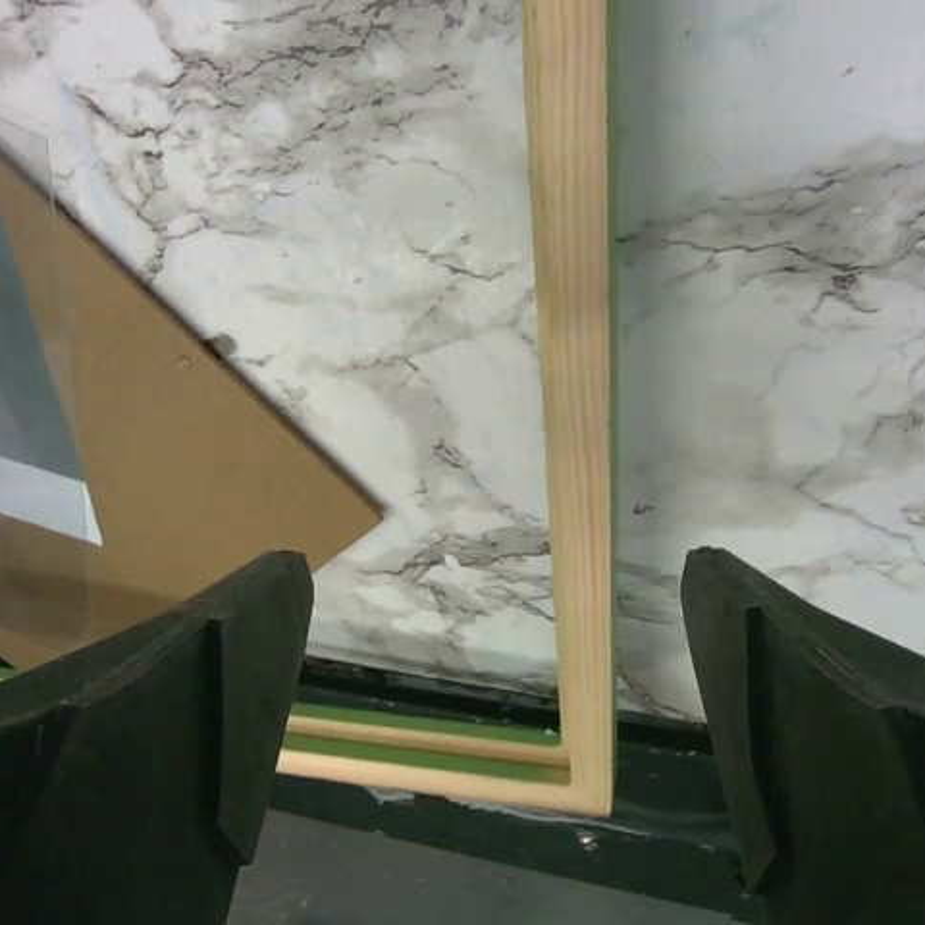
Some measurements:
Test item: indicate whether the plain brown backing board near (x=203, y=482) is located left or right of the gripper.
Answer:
left
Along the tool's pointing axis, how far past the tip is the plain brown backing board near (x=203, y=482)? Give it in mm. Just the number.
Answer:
112
